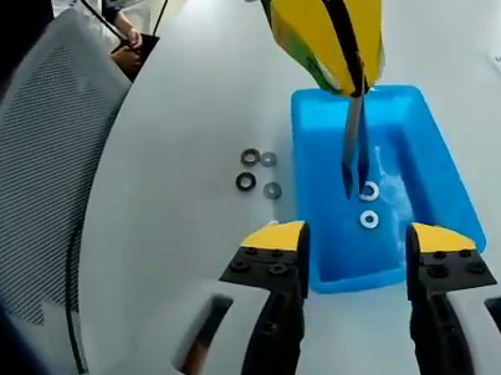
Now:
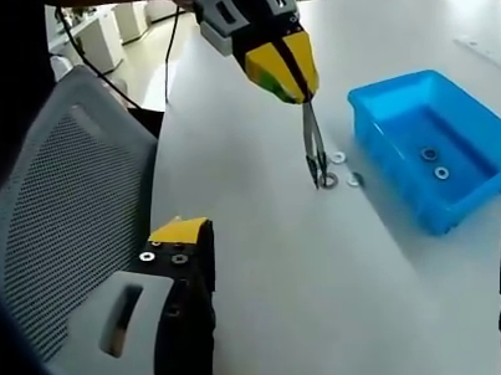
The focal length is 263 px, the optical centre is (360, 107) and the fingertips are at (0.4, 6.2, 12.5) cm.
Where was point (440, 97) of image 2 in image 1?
[414, 124]
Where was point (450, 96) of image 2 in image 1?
[423, 126]
